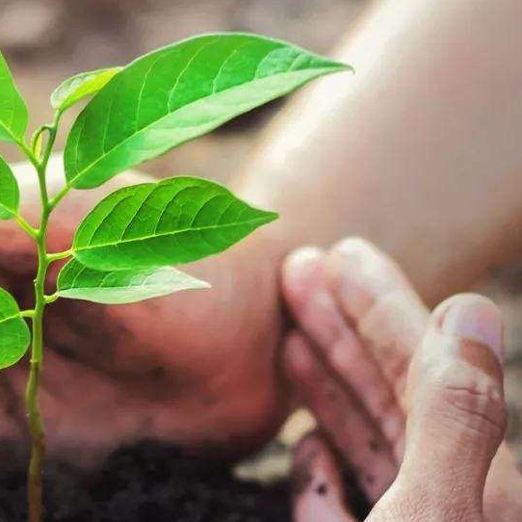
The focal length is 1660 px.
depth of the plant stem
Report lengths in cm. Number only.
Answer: 42.8
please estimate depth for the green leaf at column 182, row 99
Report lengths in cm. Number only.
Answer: 39.3
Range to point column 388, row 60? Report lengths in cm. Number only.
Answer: 60.5
